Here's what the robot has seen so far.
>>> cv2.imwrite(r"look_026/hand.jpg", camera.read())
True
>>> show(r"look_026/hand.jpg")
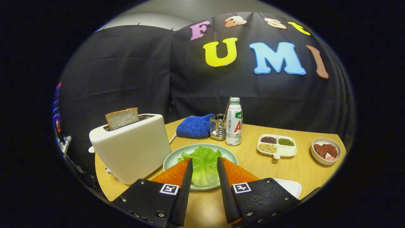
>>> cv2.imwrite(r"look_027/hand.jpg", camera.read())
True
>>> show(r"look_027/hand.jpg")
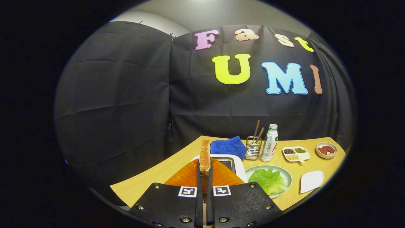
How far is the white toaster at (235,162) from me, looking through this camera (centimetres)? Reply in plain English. Looks like 20.3 centimetres.
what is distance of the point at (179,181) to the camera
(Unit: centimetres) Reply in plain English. Around 7.9 centimetres.
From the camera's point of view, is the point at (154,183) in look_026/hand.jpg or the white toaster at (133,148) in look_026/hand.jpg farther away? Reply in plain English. the white toaster at (133,148) in look_026/hand.jpg
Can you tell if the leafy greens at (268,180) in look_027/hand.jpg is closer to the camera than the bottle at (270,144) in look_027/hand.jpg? yes
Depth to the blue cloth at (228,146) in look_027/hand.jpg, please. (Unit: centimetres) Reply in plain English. The blue cloth at (228,146) in look_027/hand.jpg sits about 48.5 centimetres away.
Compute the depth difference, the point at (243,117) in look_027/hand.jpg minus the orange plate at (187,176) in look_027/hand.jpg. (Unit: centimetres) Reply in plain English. About 63.5 centimetres further away.
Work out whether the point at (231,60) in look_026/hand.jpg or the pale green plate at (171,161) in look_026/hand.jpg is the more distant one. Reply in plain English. The point at (231,60) in look_026/hand.jpg, I'd say.
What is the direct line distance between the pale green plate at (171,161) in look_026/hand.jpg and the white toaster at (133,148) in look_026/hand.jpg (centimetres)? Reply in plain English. About 12.7 centimetres apart.
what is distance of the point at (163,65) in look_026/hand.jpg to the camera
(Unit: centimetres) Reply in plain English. That's 91.7 centimetres.
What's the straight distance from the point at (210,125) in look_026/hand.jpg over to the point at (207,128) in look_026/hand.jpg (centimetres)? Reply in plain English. Looks like 2.2 centimetres.
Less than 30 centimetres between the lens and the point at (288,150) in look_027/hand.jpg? no
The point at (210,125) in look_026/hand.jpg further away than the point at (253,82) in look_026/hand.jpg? no
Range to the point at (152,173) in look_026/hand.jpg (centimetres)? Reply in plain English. About 22.9 centimetres.
